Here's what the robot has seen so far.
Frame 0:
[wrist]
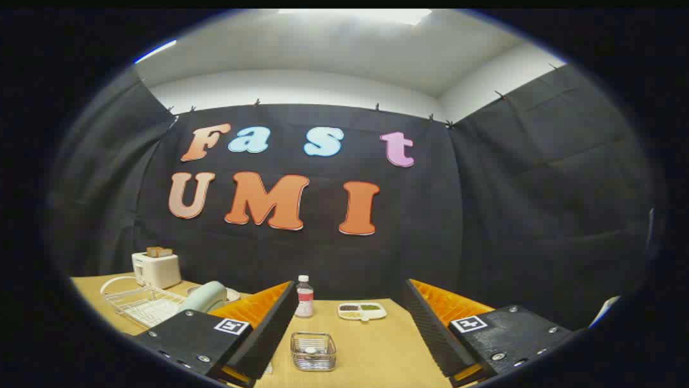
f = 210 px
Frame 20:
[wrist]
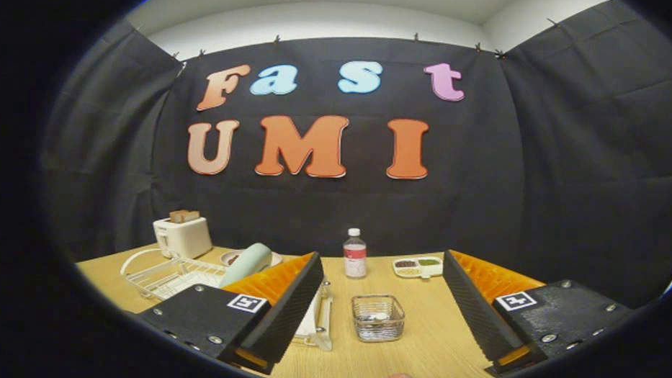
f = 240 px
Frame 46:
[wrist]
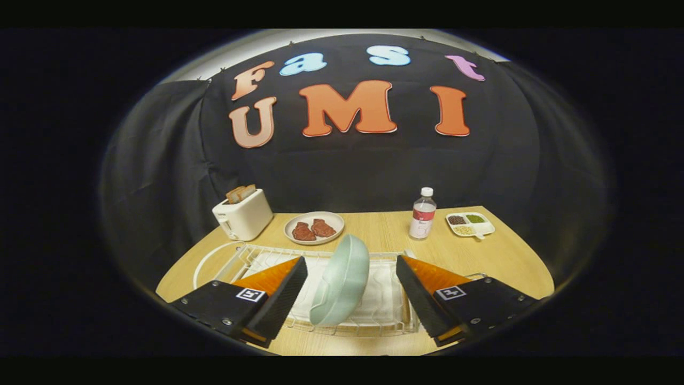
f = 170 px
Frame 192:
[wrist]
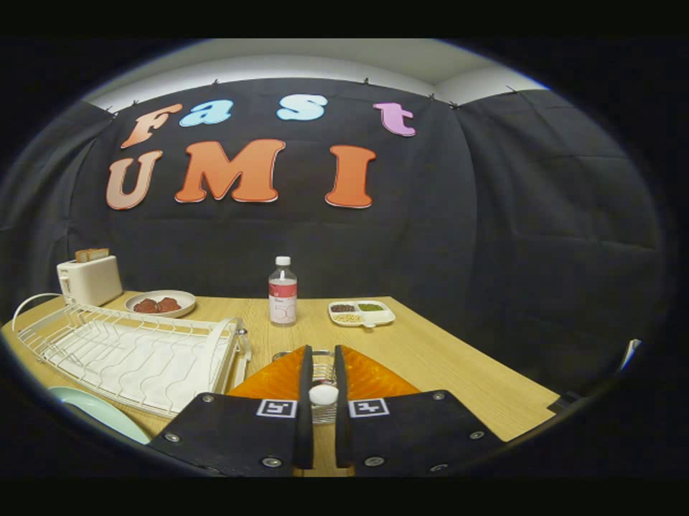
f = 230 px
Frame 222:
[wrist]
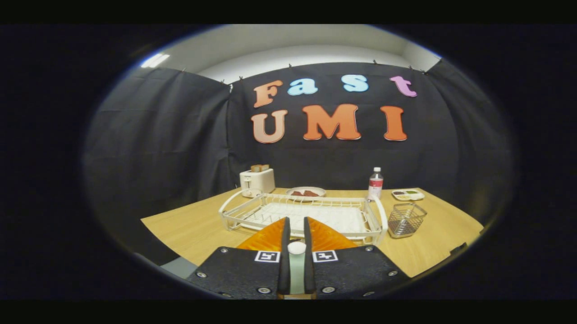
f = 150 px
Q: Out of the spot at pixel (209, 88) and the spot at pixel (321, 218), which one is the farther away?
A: The spot at pixel (209, 88) is deeper.
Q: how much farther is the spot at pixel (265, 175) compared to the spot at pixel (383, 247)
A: By about 47.8cm.
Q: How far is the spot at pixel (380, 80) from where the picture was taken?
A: Depth: 70.7cm.
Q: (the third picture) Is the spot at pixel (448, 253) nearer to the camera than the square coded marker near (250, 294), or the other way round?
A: The square coded marker near (250, 294), I think.
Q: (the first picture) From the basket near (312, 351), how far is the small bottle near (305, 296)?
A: It comes to 20.8cm.
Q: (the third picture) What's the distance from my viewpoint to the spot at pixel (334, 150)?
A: Looks like 64.1cm.
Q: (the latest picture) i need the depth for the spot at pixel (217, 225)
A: Estimated at 41.3cm.
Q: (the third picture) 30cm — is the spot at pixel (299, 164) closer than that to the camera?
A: no
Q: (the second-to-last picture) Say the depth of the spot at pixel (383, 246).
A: The spot at pixel (383, 246) sits about 78.6cm away.
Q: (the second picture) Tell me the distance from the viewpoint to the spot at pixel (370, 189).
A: The depth is 85.6cm.
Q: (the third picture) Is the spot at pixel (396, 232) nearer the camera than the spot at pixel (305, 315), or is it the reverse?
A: The spot at pixel (305, 315) is closer to the camera.
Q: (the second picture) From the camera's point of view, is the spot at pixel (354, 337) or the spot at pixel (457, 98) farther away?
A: The spot at pixel (457, 98) is further.
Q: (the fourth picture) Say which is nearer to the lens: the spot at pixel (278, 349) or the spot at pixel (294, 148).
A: The spot at pixel (278, 349) is closer.
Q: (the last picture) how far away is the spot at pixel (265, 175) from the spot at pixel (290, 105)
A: roughly 59.6cm
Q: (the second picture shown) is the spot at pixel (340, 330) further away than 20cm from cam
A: yes
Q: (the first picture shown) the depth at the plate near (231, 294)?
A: Looks like 60.7cm.
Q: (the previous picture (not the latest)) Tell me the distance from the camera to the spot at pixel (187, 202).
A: Looks like 62.4cm.
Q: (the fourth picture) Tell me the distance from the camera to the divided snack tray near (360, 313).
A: Looks like 56.7cm.
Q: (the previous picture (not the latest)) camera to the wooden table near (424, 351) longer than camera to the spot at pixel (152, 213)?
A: no
